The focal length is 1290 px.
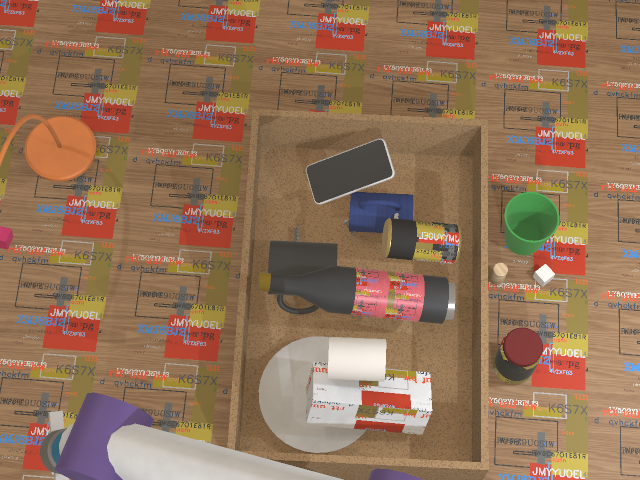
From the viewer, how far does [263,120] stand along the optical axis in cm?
220.9

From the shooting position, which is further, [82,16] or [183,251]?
[82,16]

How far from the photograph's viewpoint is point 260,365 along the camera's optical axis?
7.043 ft

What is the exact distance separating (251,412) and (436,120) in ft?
1.91

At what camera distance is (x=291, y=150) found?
2.30 metres

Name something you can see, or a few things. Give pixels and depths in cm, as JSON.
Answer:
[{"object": "box", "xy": [370, 401], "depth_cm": 201.6}, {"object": "mug", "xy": [377, 210], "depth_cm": 217.8}]

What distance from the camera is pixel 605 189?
227.9 cm

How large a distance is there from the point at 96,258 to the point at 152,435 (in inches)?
26.45

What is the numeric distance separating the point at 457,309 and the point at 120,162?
64.7 cm

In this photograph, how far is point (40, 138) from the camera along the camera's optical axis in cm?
228.4

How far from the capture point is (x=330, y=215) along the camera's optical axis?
2.25 meters

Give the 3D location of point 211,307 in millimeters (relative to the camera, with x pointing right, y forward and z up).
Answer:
(-184, 2187, -114)

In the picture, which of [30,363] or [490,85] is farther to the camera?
[490,85]

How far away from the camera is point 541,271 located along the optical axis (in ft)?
7.20

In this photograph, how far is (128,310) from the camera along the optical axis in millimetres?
2184

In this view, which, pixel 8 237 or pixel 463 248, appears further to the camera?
pixel 463 248

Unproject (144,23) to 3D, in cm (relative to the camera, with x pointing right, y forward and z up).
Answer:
(-32.6, 239.6, 40.2)

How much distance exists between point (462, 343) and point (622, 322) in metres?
0.28
